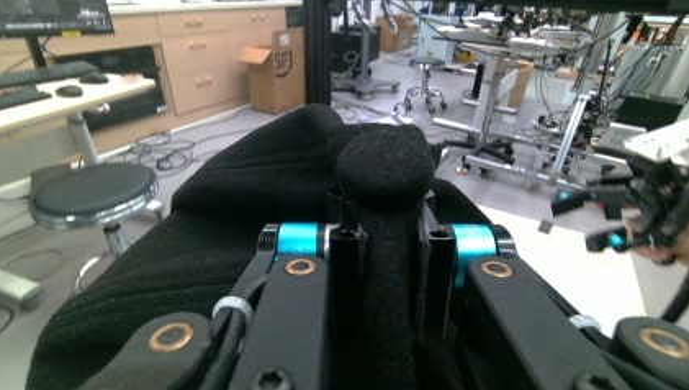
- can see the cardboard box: YES.
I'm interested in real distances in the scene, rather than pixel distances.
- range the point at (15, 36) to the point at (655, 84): 3.44m.
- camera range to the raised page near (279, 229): Raised page not found.
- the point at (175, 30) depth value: 2.42m.
